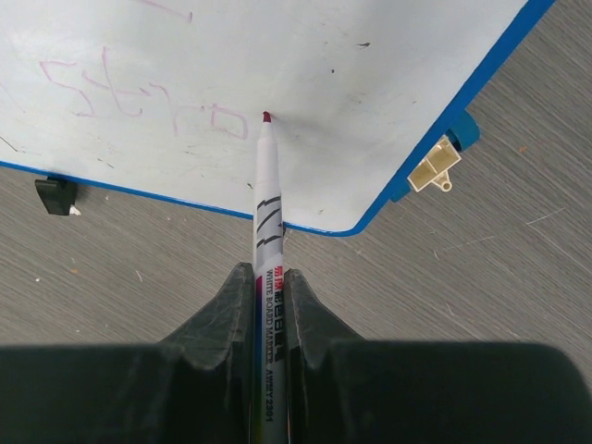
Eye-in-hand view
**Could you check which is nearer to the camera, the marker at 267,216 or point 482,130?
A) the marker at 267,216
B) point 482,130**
A

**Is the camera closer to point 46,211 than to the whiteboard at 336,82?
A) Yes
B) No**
B

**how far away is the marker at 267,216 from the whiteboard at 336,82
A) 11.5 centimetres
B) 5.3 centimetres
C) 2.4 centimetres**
B

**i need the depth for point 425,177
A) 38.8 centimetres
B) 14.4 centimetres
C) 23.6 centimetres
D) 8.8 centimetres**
C

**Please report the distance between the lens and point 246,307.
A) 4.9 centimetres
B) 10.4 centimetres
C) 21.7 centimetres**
B

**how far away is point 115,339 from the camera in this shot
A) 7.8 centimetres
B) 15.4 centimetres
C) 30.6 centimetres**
C

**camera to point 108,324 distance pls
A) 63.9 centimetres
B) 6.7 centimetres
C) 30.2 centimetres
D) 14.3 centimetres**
C

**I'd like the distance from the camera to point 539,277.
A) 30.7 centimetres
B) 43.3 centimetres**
A

